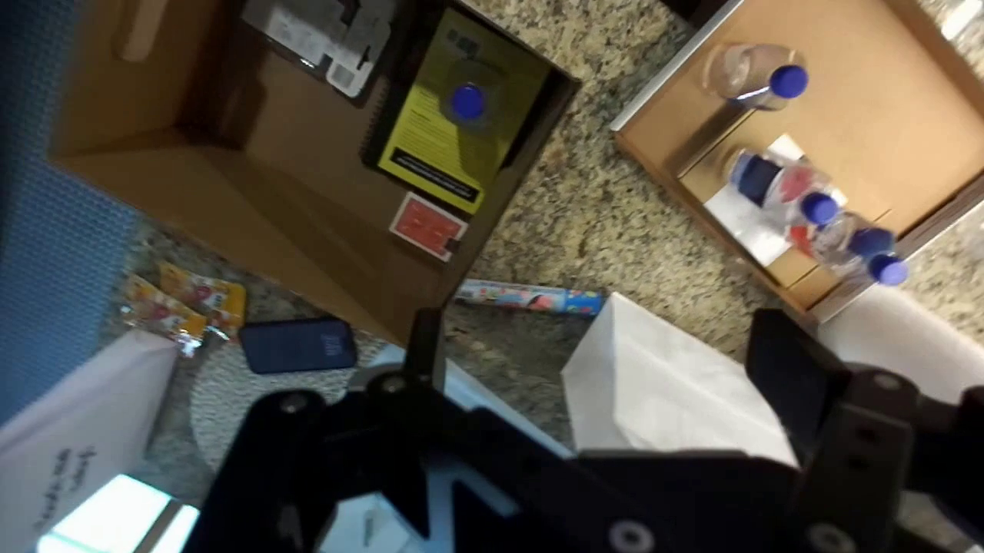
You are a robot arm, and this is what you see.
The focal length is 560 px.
Prompt: Estimate the offset from the camera to the phone in metres, expressed along x forward, y right, z up.
Response: [0.736, -0.248, -0.087]

Prompt: In the camera's frame, with x forward, y right, z up, what is the (x, y, z) position of the colourful tube in metres?
Response: [0.799, -0.018, -0.021]

